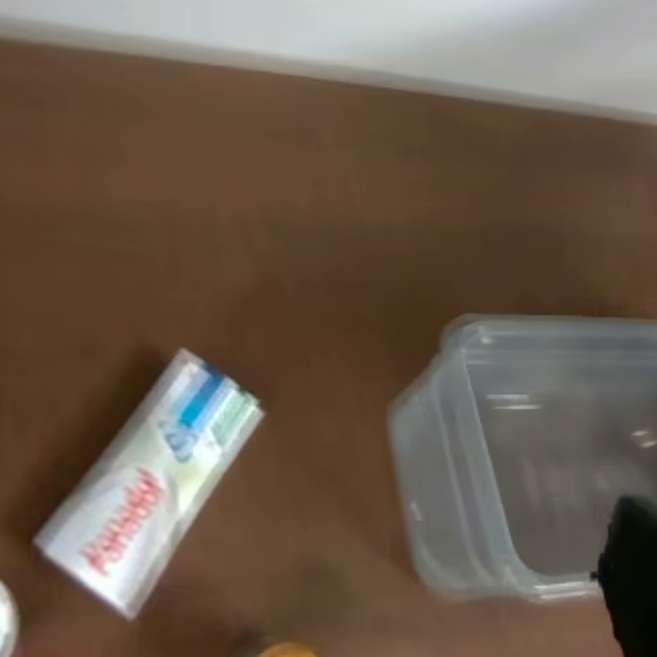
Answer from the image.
The straight-line distance between the gripper tips and the container at (548, 422) is 392 mm.
